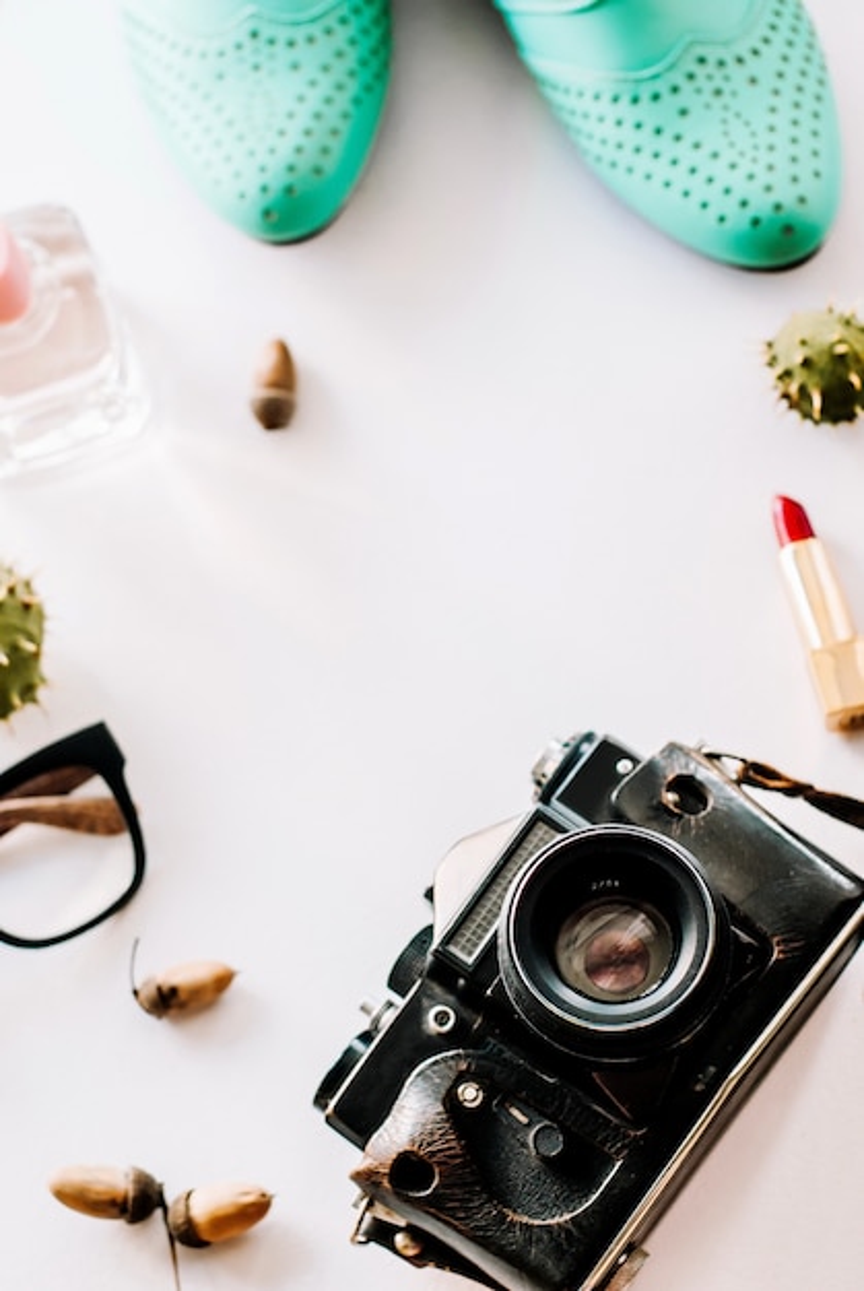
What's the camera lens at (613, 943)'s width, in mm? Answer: About 58 millimeters
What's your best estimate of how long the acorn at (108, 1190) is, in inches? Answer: About 1.3 inches
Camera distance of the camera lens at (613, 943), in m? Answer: About 0.705 meters
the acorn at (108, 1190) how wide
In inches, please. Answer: About 0.6 inches
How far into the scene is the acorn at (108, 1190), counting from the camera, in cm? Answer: About 77.0 centimeters
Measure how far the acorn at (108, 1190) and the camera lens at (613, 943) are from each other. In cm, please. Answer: About 17.0 centimeters
